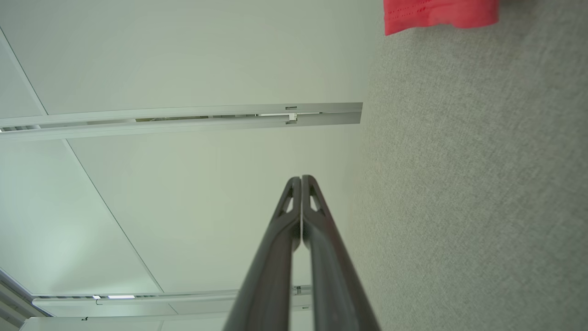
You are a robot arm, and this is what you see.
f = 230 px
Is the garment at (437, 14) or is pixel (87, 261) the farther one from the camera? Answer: pixel (87, 261)
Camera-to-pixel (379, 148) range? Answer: 31cm
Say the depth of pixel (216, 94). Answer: 68cm
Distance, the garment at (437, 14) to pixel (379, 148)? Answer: 18cm
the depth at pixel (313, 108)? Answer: 72cm
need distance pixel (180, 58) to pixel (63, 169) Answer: 63cm
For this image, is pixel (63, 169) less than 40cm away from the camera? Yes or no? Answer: no
